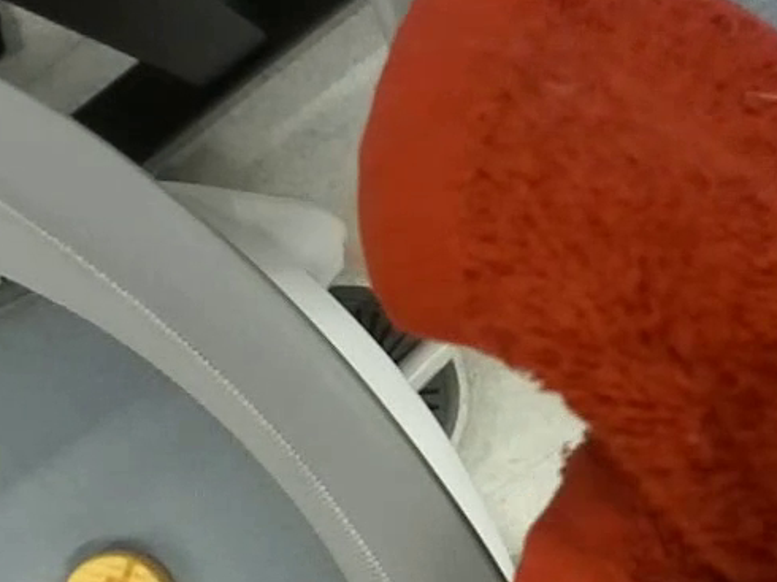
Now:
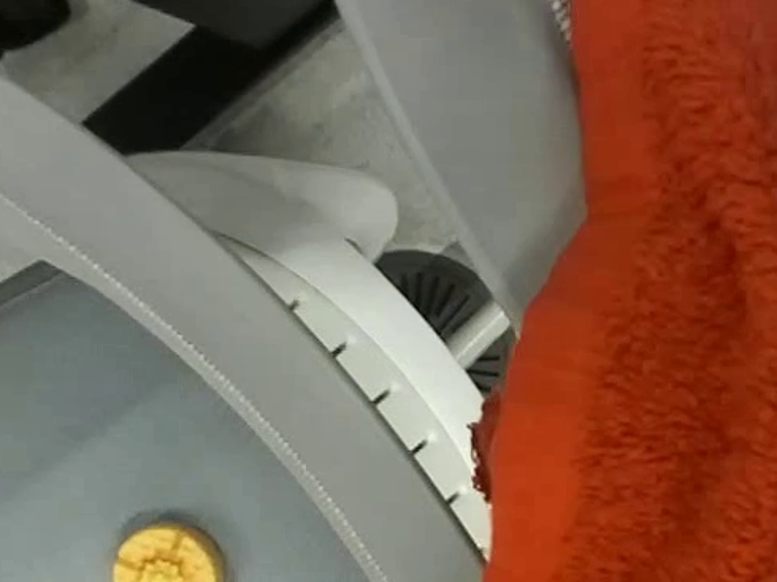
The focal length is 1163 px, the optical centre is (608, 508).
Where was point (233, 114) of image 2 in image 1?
[172, 151]
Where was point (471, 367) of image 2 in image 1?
[420, 391]
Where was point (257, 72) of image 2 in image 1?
[197, 109]
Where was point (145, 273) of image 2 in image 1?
[151, 279]
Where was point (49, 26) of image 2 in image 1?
out of view
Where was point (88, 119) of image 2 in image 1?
hidden
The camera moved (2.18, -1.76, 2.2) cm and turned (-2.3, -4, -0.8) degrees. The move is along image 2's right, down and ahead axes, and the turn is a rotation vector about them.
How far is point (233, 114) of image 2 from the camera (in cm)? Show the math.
Same point in image 1: (172, 151)
Lens distortion: small
Without the rotation = (172, 151) rotated by (2.3, 4, 0.8) degrees = (263, 103)
Disparity in x = 263 − 233 = 30 px
Pixels from centre = 263 − 608 = -345 px
Depth = (focal length × move right − pixels from centre × move ahead) / disparity = (1163 × 2.18 − (-345) × 2.2) / 30 = (2535.34 − (-759)) / 30 = 3294.34 / 30 = 109.8 cm
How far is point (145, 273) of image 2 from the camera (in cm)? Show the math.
Same point in image 1: (151, 279)
Lens distortion: small
Without the rotation = (151, 279) rotated by (2.3, 4, 0.8) degrees = (242, 231)
Disparity in x = 242 − 145 = 97 px
Pixels from centre = 242 − 608 = -366 px
Depth = (focal length × move right − pixels from centre × move ahead) / disparity = (1163 × 2.18 − (-366) × 2.2) / 97 = (2535.34 − (-805.2)) / 97 = 3340.54 / 97 = 34.4 cm
